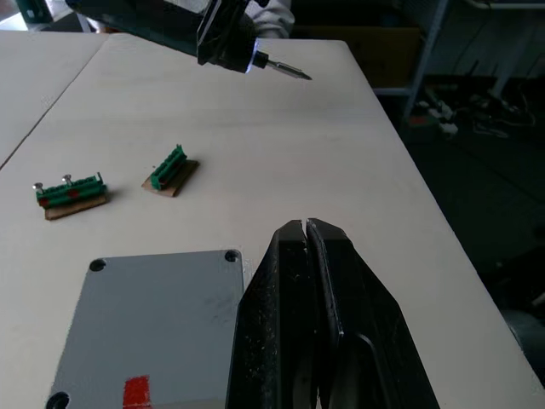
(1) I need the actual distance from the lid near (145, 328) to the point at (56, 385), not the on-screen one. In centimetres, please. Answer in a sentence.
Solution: The real-world distance between the lid near (145, 328) and the point at (56, 385) is approximately 3.7 cm.
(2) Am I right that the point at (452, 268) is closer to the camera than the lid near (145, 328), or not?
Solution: no
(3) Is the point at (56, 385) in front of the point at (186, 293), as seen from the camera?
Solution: yes
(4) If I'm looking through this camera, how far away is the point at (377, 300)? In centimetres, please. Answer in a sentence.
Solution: The distance from the camera to the point at (377, 300) is 6.6 cm.
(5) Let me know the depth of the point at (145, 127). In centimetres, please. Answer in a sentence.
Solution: The distance from the camera to the point at (145, 127) is 35.6 cm.
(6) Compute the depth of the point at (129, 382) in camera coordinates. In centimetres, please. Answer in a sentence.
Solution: Measured from the camera, the point at (129, 382) is 13.2 cm away.
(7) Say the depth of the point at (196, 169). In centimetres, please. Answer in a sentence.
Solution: The point at (196, 169) has a depth from the camera of 31.2 cm.
